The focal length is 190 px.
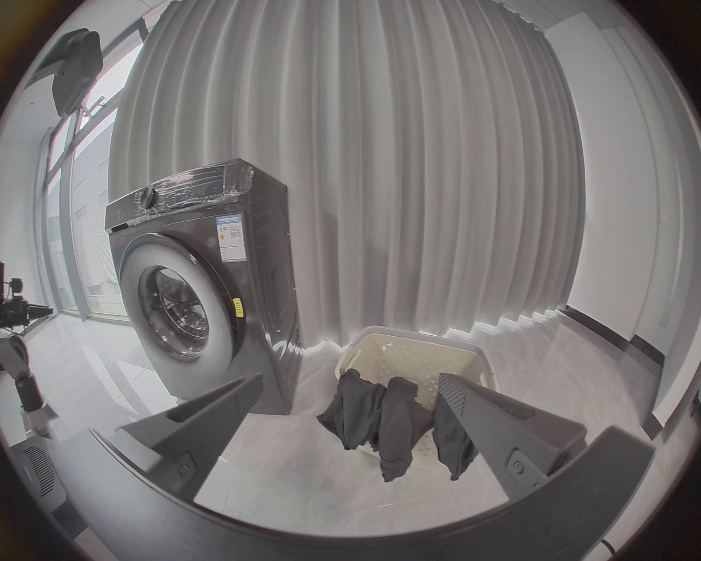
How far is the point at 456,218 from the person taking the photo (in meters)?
0.860

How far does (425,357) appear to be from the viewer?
0.559 m

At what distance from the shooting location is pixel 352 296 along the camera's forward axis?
966mm

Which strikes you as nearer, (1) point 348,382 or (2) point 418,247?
(1) point 348,382

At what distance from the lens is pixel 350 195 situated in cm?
80.3

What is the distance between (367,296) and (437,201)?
604 mm

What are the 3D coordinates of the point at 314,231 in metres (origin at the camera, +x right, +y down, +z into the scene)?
(-0.166, -0.229, 0.866)

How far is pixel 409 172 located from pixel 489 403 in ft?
3.109

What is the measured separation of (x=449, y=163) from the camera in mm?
775

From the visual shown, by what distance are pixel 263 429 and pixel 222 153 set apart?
120.7cm

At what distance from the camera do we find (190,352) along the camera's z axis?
489 millimetres

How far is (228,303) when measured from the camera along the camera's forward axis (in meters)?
0.431

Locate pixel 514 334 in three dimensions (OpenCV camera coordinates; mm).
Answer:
(1122, 371, 1023)

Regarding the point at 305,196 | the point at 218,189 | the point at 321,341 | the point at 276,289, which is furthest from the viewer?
the point at 321,341

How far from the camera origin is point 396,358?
605 millimetres

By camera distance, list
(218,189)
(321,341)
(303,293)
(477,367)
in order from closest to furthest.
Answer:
(218,189), (477,367), (303,293), (321,341)

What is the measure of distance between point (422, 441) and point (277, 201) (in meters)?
0.851

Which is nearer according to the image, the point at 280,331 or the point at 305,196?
the point at 280,331

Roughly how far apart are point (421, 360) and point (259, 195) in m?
0.692

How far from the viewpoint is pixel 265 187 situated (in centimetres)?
50.3

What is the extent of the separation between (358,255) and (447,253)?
0.472 meters

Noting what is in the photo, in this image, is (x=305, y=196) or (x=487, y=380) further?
(x=305, y=196)

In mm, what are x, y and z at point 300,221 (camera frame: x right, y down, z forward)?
(-219, -258, 803)
